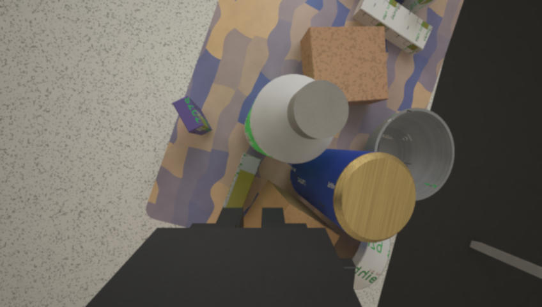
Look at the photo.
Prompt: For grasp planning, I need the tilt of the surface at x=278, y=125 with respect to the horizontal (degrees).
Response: 57

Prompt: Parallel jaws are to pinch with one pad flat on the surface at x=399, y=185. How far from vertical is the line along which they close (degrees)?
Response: 0

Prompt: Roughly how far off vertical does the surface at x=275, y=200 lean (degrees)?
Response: 0

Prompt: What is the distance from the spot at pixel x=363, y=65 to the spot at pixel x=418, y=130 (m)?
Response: 0.11

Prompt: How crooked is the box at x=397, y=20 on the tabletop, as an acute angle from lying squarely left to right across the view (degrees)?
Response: 25

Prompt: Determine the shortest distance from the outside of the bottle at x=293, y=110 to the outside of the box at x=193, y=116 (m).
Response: 0.04

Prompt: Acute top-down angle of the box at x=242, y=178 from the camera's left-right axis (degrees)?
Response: 68

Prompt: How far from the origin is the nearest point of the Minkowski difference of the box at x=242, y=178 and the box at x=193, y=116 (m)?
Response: 0.04

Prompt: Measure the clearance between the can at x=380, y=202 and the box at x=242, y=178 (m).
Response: 0.04

